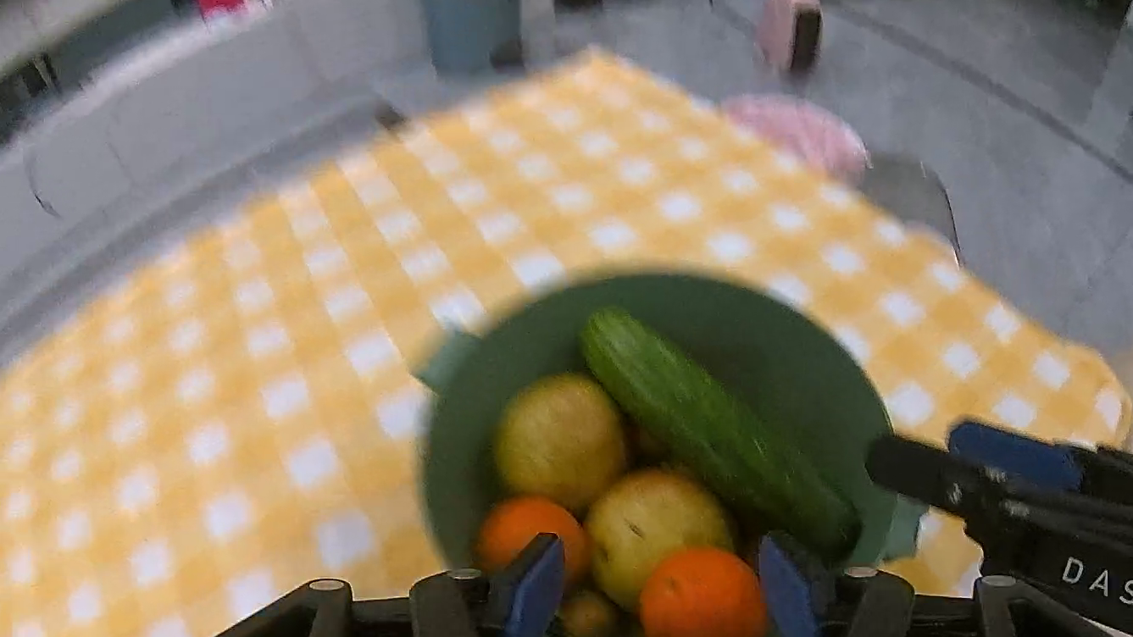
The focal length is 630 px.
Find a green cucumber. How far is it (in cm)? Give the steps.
Position in the image: (712, 432)
Edges: (690, 468), (744, 404)
Apparent size = √((744 - 690)² + (468 - 404)²) = 84 px
True size ≈ 3.6 cm
Distance = focal length · true size / apparent size = 630 · 3.6 / 84 = 27.0 cm
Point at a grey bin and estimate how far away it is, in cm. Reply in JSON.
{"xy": [472, 8], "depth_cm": 128.4}
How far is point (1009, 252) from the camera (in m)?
1.117
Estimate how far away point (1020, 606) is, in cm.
8.4
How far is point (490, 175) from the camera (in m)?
0.480
